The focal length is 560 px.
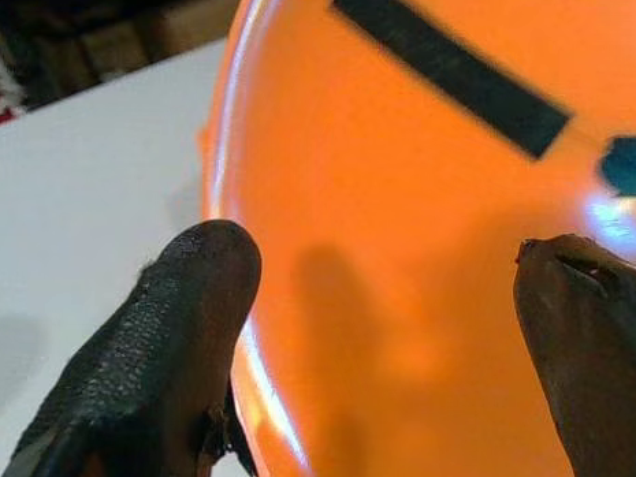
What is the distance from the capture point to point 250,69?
162 mm

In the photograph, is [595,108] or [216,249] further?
[595,108]

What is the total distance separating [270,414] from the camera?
0.14m

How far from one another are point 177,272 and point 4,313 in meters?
0.34

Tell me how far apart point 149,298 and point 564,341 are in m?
0.06

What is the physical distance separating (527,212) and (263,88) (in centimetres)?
8.3

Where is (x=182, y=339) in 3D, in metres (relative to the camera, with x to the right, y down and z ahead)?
(-0.016, 0.012, 0.068)

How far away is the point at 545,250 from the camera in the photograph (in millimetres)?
93

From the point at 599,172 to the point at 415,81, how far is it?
59 mm

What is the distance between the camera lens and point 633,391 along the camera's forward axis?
6.7 centimetres

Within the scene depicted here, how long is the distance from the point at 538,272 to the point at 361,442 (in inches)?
2.76

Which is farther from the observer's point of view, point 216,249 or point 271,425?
point 271,425

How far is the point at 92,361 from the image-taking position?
6.6 cm

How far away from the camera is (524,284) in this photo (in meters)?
0.10

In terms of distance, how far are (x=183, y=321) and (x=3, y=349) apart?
0.32 metres

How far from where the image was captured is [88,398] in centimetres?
6.3

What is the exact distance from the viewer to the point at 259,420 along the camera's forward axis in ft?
0.46

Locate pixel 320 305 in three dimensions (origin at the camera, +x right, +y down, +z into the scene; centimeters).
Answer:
(0.1, 1.8, 15.2)

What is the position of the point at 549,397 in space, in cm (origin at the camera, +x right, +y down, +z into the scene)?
(3.7, 2.6, 9.1)

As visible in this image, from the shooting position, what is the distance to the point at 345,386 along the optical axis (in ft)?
0.48

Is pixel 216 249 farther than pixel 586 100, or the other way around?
pixel 586 100
